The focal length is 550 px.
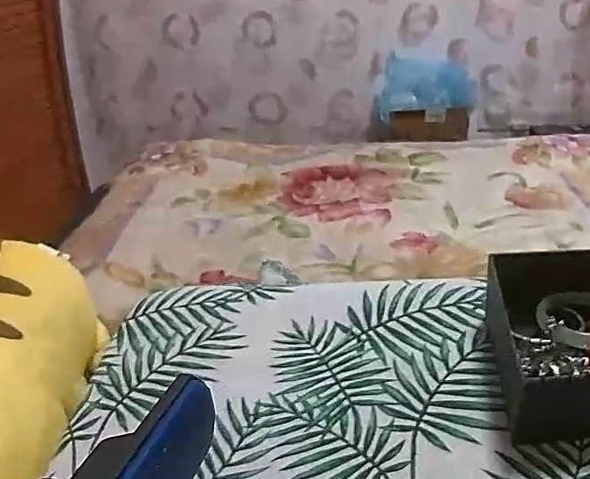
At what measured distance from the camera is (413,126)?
1951 mm

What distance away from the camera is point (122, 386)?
38.0 cm

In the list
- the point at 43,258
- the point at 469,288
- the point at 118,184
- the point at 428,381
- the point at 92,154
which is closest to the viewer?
the point at 428,381

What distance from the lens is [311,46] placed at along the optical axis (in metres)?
2.08

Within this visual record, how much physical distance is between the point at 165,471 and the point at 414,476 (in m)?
0.23

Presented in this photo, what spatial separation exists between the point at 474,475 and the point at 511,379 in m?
0.06

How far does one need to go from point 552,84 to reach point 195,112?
1.48 m

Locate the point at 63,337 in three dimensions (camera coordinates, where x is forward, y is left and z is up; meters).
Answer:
(0.659, 0.302, -0.123)

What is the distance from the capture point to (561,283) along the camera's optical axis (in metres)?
0.36

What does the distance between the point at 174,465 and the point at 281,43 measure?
2137 mm

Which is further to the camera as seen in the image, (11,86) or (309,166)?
(309,166)

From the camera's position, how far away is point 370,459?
300 mm

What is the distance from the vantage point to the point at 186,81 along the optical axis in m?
2.18

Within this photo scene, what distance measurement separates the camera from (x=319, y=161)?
1444 mm

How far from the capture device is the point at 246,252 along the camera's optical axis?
1.08 m

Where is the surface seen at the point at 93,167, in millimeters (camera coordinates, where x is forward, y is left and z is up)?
(2385, 930, 308)

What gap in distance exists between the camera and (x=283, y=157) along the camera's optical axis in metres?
1.49

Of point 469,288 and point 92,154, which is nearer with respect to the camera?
point 469,288

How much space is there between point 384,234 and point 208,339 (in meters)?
0.72

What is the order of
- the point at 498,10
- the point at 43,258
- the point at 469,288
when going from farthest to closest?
the point at 498,10
the point at 43,258
the point at 469,288

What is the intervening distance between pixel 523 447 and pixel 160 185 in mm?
1160

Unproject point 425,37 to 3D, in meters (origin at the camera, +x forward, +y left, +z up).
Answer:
(2.034, -0.490, 0.799)
